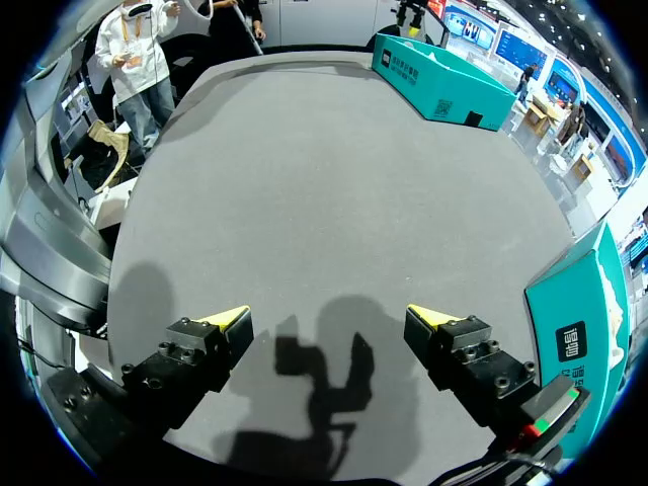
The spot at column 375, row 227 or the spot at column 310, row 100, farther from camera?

spot at column 310, row 100

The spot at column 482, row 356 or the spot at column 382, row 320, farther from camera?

spot at column 382, row 320

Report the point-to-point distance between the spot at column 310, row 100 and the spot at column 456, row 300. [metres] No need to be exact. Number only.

0.46

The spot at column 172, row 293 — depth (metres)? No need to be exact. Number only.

0.20

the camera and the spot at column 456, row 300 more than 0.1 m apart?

Yes.

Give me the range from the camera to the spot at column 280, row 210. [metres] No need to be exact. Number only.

0.26

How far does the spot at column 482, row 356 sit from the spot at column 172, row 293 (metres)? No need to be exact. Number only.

0.28

